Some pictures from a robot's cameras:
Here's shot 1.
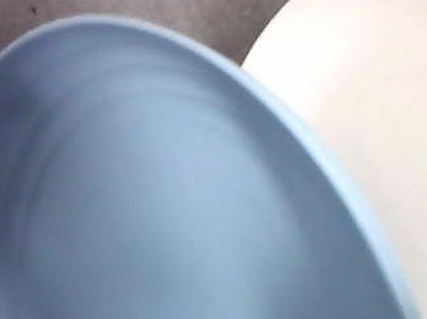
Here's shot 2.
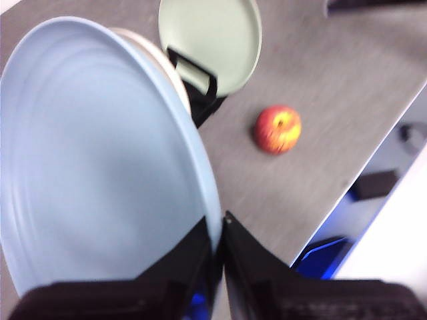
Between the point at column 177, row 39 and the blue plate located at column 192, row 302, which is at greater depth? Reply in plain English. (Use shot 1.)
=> I think the blue plate located at column 192, row 302.
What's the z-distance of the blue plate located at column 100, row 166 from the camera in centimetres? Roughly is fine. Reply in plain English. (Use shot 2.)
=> Close to 18 centimeters.
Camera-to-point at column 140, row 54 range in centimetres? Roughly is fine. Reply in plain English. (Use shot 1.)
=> Maybe 17 centimeters.
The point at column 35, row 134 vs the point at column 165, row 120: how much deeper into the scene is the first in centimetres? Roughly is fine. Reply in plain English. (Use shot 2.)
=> 6 centimeters farther.
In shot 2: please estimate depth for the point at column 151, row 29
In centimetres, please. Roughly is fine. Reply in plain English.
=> 62 centimeters, roughly.
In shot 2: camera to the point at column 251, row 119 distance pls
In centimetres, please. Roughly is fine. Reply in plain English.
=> 53 centimeters, roughly.
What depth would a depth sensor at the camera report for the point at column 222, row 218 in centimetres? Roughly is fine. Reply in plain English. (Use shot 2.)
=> Maybe 12 centimeters.
